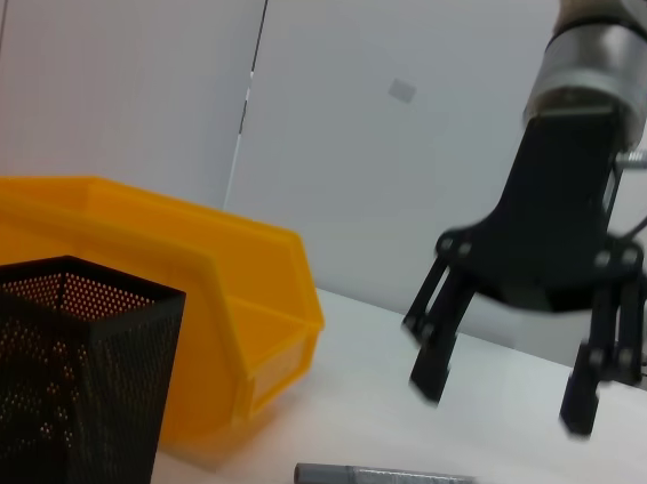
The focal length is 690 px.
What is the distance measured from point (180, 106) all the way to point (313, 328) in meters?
0.36

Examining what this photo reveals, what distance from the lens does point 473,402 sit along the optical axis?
0.59 m

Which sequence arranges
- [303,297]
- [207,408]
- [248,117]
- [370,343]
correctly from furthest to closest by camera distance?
[248,117] → [370,343] → [303,297] → [207,408]

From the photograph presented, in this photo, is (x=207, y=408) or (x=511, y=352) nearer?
(x=207, y=408)

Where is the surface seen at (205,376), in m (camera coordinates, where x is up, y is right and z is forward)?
(-0.075, -0.066, 0.388)

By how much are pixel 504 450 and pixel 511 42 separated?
47.5 centimetres

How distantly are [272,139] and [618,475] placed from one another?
54.4cm

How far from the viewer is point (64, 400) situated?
0.899ft

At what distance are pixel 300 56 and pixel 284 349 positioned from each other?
511mm

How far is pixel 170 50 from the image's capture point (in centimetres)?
71.1

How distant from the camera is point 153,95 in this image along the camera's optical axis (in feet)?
2.31

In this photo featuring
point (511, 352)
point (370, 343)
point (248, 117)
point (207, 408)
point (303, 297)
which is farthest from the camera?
point (248, 117)

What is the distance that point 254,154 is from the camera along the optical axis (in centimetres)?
88.1

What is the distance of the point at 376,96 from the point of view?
0.83m

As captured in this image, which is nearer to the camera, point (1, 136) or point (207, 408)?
point (207, 408)

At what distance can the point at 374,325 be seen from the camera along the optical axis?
2.477 feet

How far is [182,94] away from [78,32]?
6.73 inches

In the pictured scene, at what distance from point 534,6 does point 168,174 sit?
0.44m

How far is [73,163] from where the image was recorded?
62.5 cm

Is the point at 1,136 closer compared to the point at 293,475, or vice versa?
the point at 293,475

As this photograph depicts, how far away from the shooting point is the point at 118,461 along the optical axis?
1.023 ft

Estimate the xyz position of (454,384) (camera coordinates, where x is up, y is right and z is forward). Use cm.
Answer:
(-12.8, 11.7, 62.8)

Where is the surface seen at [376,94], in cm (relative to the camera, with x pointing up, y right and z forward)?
(17.7, 6.3, 83.3)
